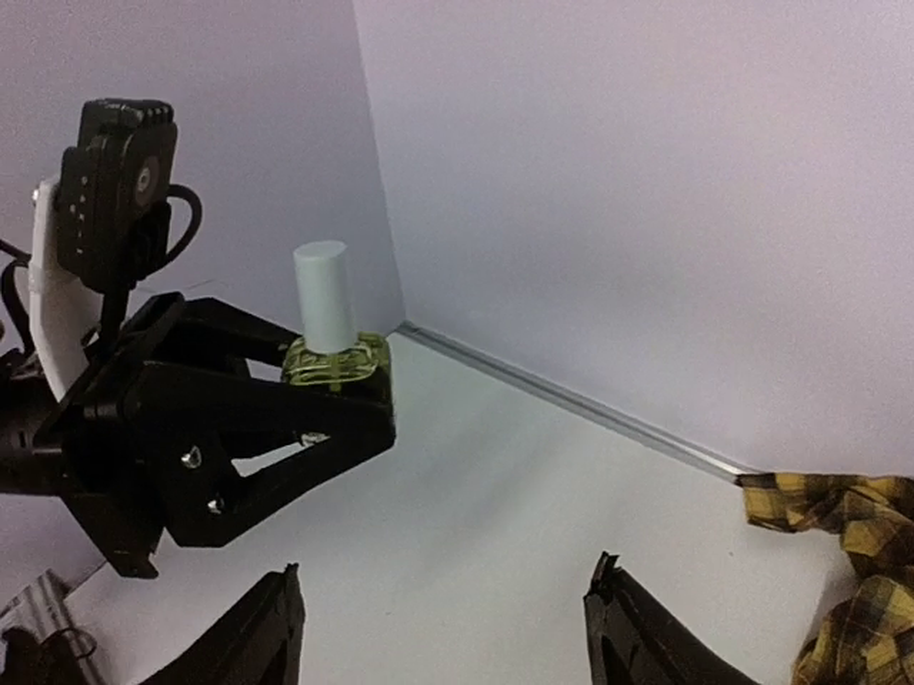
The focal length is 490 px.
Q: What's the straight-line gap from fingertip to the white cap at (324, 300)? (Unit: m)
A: 0.081 m
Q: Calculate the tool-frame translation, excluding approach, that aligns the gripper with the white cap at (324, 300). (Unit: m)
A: 0.035 m to the left and 0.040 m up
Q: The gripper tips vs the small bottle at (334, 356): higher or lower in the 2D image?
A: lower
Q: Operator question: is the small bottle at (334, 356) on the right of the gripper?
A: no
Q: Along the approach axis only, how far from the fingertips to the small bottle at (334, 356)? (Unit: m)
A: 0.066 m
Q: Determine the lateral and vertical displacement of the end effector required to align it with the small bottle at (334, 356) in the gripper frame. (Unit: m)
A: 0.035 m to the left and 0.020 m up
